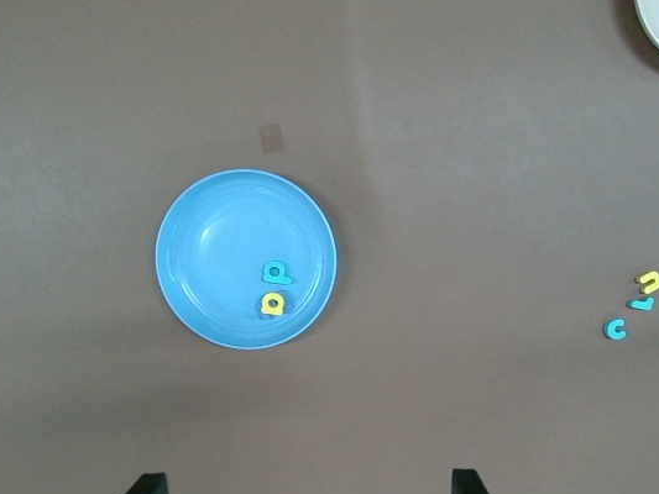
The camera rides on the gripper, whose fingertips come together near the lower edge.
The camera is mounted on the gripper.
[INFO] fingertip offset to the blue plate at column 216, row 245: left: 13.1 centimeters, up: 9.0 centimeters, forward: 38.0 centimeters
